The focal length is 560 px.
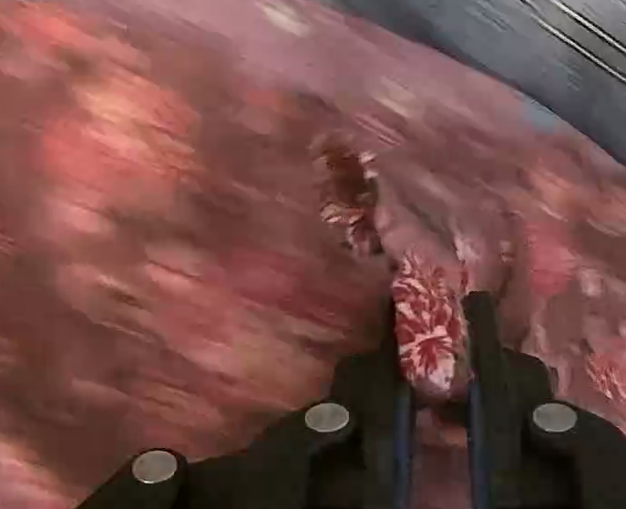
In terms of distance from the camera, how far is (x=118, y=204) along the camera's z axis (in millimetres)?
165

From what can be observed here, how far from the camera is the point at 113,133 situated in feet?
0.580

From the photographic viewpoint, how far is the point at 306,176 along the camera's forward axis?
0.198 meters

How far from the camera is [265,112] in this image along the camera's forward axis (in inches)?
8.20

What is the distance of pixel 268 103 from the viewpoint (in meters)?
0.212

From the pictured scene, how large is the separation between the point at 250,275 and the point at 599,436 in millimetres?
116

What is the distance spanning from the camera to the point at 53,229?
152mm

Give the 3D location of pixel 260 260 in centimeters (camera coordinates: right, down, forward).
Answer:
(-1.7, 0.2, 17.5)

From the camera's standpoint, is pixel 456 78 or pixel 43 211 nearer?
pixel 43 211

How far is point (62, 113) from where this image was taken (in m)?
0.172

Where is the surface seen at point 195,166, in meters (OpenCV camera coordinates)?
(-0.040, -0.028, 0.183)

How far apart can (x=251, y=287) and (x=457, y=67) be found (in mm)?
170

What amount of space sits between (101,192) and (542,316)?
163mm

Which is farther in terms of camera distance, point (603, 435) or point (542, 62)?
point (542, 62)

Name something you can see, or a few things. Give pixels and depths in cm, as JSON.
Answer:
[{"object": "garment", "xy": [102, 204], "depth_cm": 16.3}]

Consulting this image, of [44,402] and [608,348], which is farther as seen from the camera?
[608,348]

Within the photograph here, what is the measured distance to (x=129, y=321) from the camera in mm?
150

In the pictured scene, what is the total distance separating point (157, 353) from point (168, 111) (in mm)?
87
